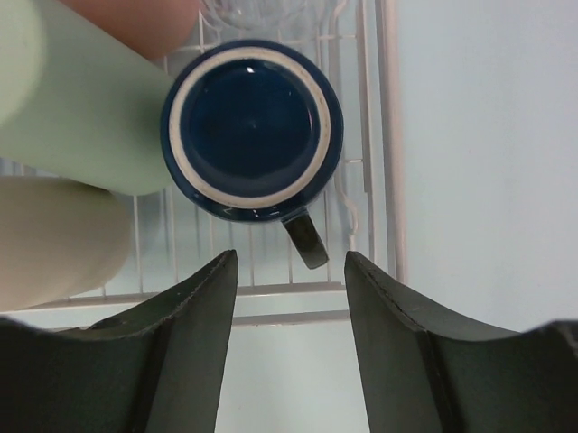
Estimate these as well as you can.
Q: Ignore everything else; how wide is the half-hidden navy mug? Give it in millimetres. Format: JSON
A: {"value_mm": 79}
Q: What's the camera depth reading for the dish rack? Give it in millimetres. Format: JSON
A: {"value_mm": 283}
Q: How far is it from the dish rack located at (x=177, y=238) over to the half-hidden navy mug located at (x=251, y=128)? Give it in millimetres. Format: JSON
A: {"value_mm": 158}
